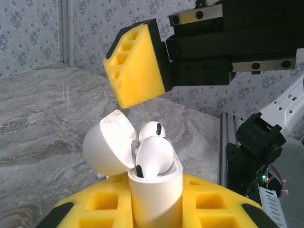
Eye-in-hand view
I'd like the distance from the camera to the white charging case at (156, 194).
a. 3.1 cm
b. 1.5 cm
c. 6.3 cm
c. 6.3 cm
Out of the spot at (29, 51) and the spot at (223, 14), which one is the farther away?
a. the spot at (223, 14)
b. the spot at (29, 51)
b. the spot at (29, 51)
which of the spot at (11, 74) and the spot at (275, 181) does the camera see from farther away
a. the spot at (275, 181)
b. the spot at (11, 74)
b. the spot at (11, 74)
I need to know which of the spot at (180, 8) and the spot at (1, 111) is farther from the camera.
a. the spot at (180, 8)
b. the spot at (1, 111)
a. the spot at (180, 8)
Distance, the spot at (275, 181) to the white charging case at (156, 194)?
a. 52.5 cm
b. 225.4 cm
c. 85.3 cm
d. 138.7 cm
a. 52.5 cm
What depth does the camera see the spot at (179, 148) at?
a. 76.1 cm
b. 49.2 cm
b. 49.2 cm
